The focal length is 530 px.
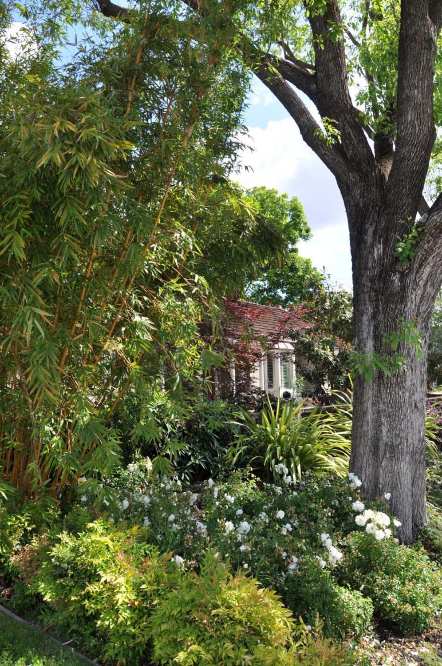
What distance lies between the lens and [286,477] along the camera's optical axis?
4648 millimetres

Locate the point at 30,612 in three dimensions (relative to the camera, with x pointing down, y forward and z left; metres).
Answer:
(1.70, 3.20, 1.16)

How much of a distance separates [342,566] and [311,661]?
124 cm

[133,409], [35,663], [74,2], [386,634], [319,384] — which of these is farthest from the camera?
[319,384]

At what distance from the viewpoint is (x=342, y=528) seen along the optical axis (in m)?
3.91

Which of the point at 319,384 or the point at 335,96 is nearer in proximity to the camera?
the point at 335,96

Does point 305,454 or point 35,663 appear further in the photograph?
point 305,454

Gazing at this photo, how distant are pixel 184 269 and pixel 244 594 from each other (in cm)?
270

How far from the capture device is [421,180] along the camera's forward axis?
4551 millimetres

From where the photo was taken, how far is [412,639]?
3.19 metres

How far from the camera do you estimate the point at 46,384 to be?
310cm

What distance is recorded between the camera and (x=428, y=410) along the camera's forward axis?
7797 millimetres

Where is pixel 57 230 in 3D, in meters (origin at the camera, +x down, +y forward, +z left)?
(-0.62, 3.17, 0.98)

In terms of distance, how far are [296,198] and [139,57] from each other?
20377 mm

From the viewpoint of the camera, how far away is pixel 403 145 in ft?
14.7

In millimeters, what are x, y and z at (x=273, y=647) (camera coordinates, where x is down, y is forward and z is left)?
(1338, 2248, -222)

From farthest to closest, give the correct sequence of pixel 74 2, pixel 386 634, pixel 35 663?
pixel 74 2, pixel 386 634, pixel 35 663

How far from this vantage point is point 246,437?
6.13 metres

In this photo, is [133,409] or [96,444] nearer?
[96,444]

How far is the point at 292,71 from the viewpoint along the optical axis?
5.19 meters

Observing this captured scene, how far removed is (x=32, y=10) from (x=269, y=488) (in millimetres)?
4805

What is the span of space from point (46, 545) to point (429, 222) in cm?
368

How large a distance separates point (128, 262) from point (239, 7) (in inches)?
82.1
